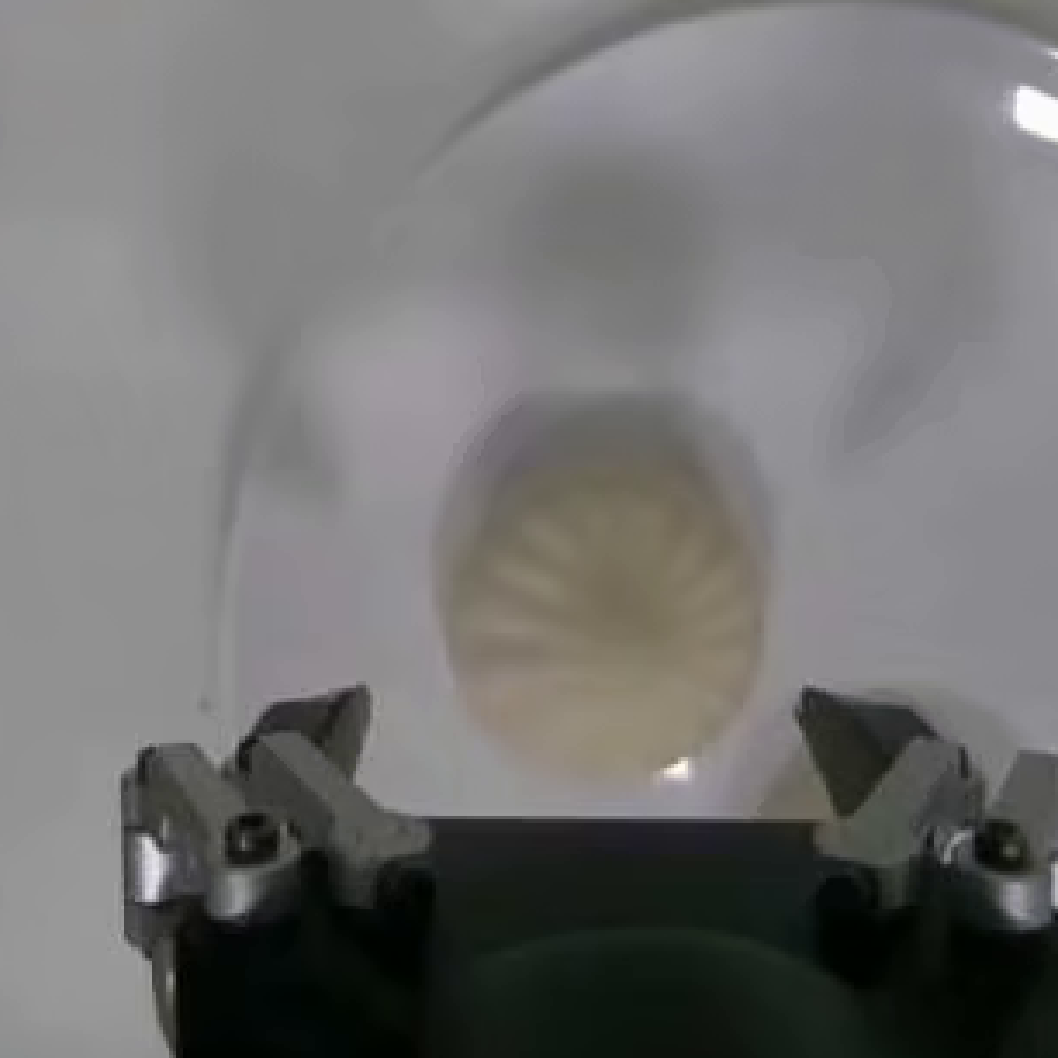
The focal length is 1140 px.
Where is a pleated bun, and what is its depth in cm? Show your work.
Pixel: (606, 617)
Endpoints: (601, 416), (601, 776)
Size in the image = 776 - 416 = 360 px
Actual size ≈ 9.3 cm
Depth = focal length · actual size / size in the image = 1140 · 9.3 / 360 = 29.4 cm
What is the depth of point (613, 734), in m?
0.292
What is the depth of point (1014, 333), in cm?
29.6
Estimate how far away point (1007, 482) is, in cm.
29.8
